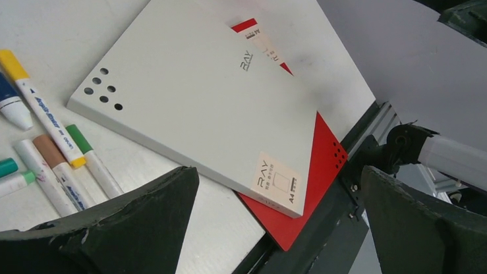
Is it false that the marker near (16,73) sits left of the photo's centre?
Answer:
no
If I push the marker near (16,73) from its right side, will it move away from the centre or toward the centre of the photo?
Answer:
away from the centre
